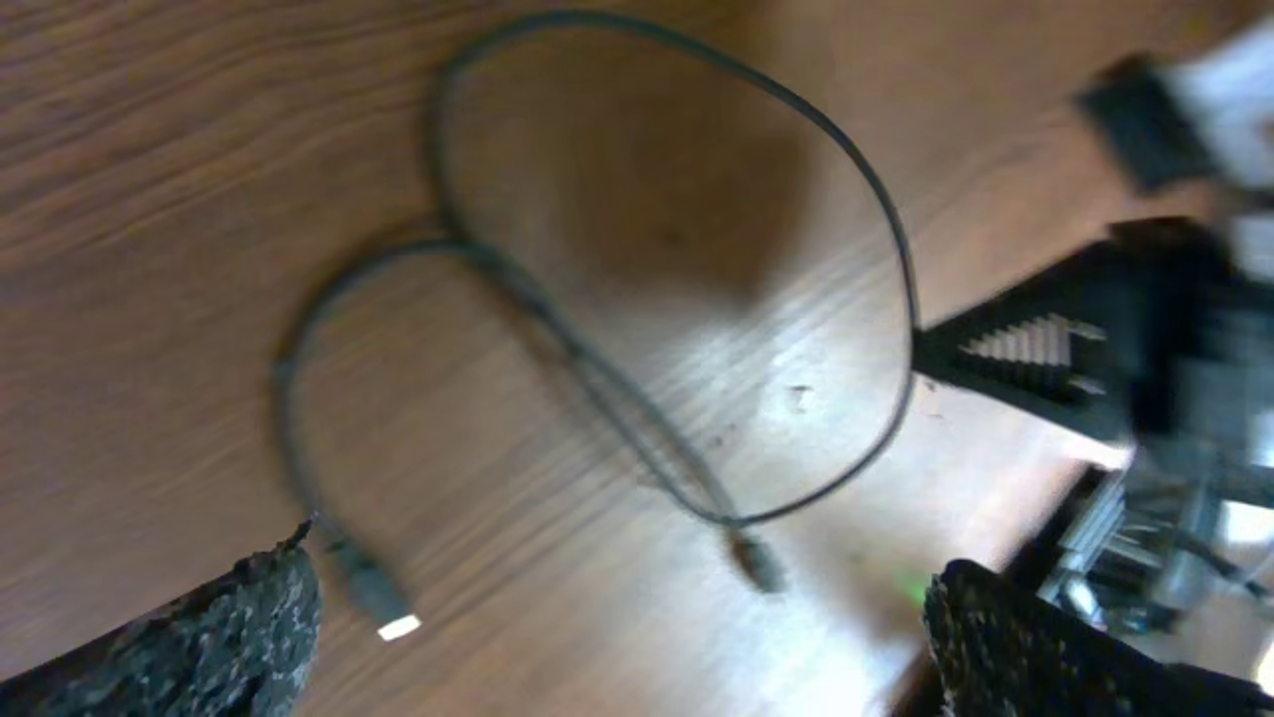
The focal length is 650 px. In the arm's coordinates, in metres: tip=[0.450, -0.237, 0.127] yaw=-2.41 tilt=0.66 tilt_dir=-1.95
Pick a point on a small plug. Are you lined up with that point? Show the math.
Small plug: at (373, 590)
Where the gripper would land if lowered vertically: (393, 401)
Error right in the image ~ -0.009 m
Error up in the image ~ -0.064 m
Image right, in the arm's axes = (cos(yaw), sin(yaw)) = (cos(-2.41), sin(-2.41)) = (-0.744, -0.668)
Image up, in the arm's axes = (-sin(yaw), cos(yaw)) = (0.668, -0.744)
Move = error right * image right + error up * image up = -0.009 * (-0.744, -0.668) + (-0.064) * (0.668, -0.744) = (-0.036, 0.054) m
Goal = tip + move = (0.450, -0.237) + (-0.036, 0.054) = (0.414, -0.183) m
Distance to move = sqrt((-0.036)**2 + 0.054**2) = 0.065 m
Lined up (within 0.02 m)? 0.065 >= 0.02, so no
